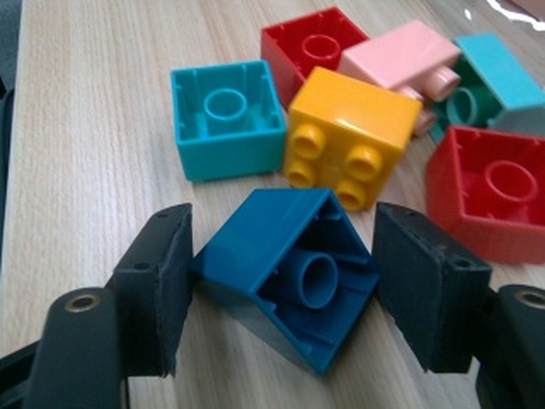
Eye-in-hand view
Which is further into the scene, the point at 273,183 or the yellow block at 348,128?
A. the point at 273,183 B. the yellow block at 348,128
A. the point at 273,183
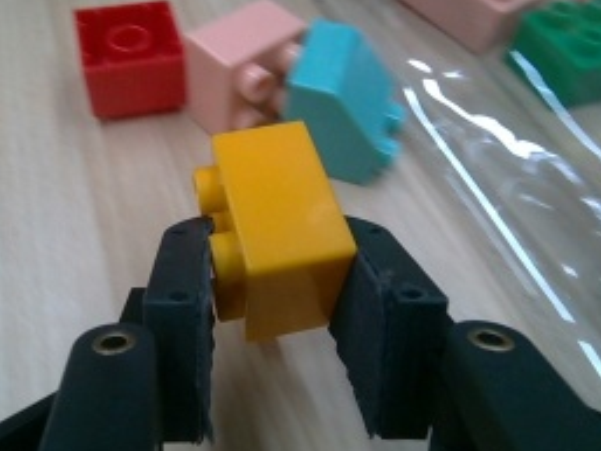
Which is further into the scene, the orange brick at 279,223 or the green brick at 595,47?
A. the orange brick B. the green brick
B. the green brick
